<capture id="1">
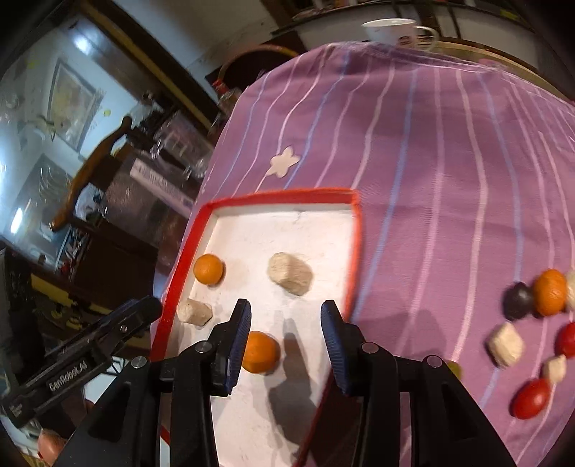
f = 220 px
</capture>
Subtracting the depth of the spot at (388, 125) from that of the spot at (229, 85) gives 1127 mm.
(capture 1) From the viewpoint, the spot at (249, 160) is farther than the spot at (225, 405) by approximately 152 mm.
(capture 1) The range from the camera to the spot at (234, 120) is 343 mm.
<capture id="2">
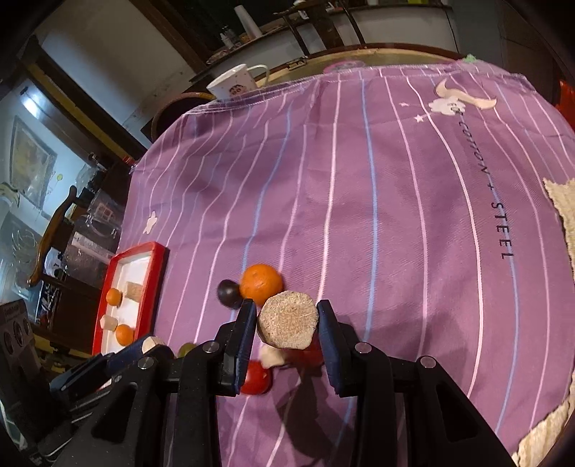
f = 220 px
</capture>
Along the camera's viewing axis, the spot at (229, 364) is 72 mm out.
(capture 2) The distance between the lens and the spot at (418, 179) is 177 mm.
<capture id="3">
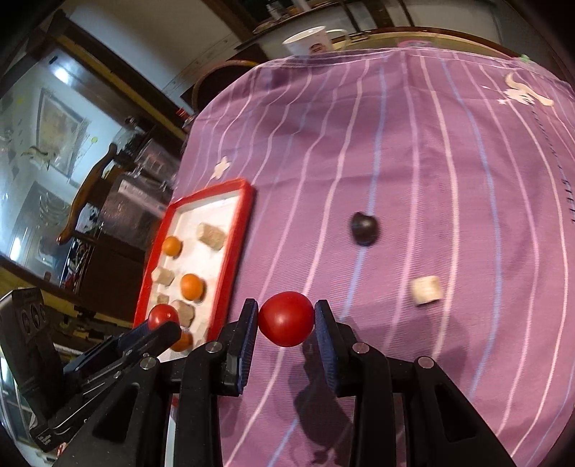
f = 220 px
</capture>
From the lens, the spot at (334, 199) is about 224 mm away.
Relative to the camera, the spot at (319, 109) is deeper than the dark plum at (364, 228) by 129 mm.
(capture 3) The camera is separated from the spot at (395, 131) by 212 mm.
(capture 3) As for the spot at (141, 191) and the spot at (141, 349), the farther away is the spot at (141, 191).
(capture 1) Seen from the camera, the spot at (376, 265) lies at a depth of 167 mm.
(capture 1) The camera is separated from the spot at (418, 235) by 158 mm.
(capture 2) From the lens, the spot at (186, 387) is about 55 mm away.
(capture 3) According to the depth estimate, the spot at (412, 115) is 204 mm from the camera.
